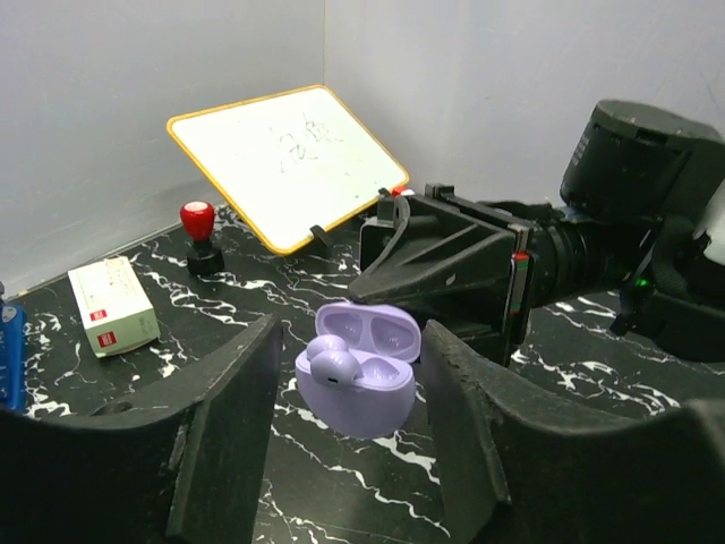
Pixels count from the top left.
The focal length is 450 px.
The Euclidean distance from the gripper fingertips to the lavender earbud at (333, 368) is 0.02 m.
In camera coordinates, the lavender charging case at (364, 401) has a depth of 0.16 m.
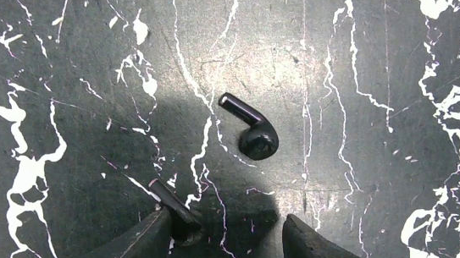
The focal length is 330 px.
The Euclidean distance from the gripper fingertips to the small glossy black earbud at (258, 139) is 0.04 m.
